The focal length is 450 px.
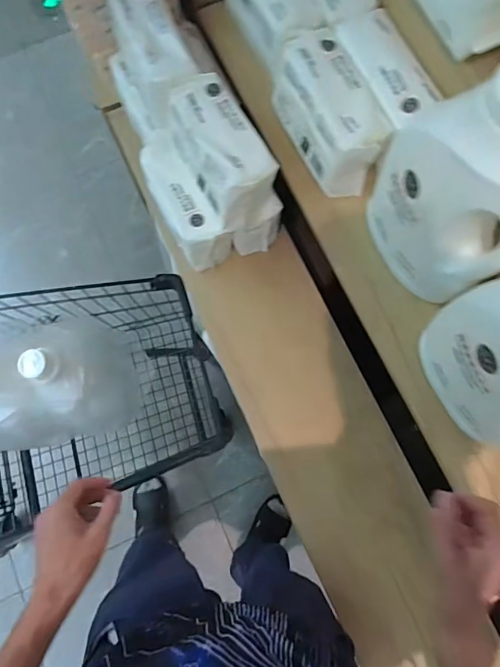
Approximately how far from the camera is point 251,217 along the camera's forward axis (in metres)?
0.642

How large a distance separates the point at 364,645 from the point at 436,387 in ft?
1.264

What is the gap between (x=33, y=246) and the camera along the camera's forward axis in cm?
155.1

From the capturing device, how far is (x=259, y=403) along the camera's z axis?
715 mm

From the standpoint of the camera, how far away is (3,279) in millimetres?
1516

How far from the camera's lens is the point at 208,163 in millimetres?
598

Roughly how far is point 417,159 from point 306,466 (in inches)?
17.72

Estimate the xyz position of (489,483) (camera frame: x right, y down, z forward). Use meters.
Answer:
(0.300, 0.188, 0.561)

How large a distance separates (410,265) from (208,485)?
3.291 feet

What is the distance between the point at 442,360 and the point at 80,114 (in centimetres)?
165.8

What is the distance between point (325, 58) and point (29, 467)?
990 millimetres

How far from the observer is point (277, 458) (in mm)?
695

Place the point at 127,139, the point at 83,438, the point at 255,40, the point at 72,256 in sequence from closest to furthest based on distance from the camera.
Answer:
the point at 255,40, the point at 127,139, the point at 83,438, the point at 72,256

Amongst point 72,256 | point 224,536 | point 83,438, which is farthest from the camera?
point 72,256

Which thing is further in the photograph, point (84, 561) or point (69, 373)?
point (69, 373)

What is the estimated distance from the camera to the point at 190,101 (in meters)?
0.611

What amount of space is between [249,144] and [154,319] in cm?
49.3

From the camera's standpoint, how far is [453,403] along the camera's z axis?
1.791ft

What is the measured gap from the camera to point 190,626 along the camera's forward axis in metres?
0.454

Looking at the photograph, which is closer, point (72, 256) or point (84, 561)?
point (84, 561)

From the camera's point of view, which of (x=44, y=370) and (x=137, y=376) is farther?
(x=137, y=376)

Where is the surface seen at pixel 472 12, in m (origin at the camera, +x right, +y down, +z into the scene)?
(0.234, -0.338, 0.471)

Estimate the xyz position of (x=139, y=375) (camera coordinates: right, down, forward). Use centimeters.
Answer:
(-24.8, 9.4, 100.5)
